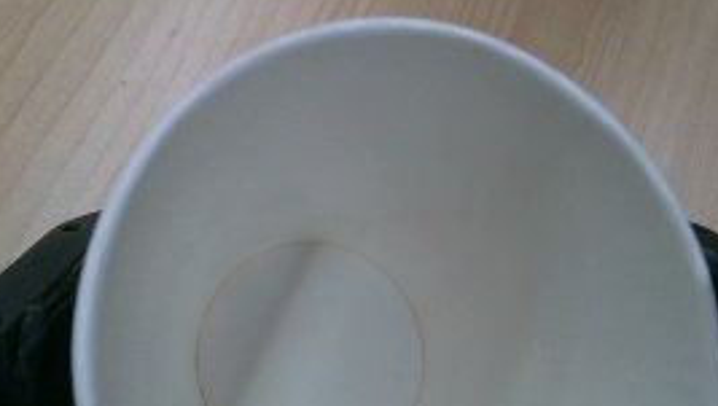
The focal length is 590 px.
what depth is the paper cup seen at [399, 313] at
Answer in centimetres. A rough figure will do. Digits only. 13
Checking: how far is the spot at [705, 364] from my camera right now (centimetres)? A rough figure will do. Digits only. 7
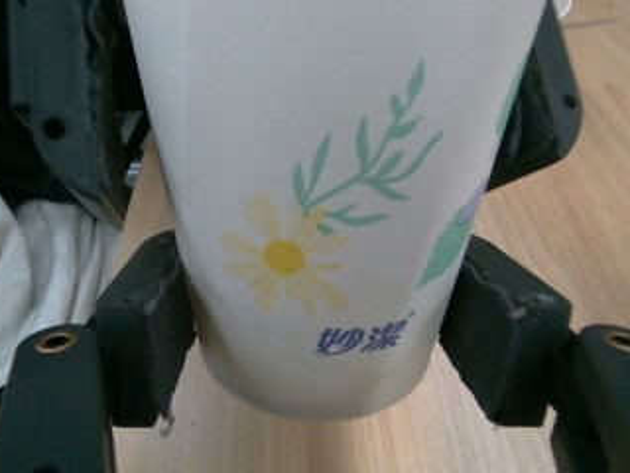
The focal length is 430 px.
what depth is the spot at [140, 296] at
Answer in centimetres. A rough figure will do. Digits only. 7
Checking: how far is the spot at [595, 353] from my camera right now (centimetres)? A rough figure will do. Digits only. 7
